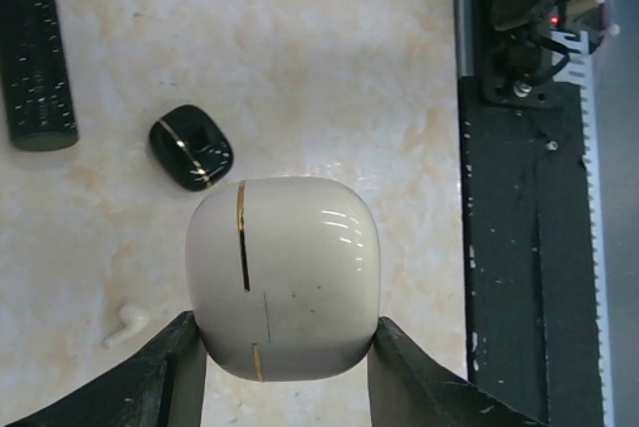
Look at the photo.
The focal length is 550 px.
Before the grasp: does the cream charging case at <281, 234> fit within a 6 centimetres grip aperture? Reply YES or NO.
YES
Camera-to-cream charging case at <281, 234> range? Give it in centimetres.
roughly 11.4 centimetres
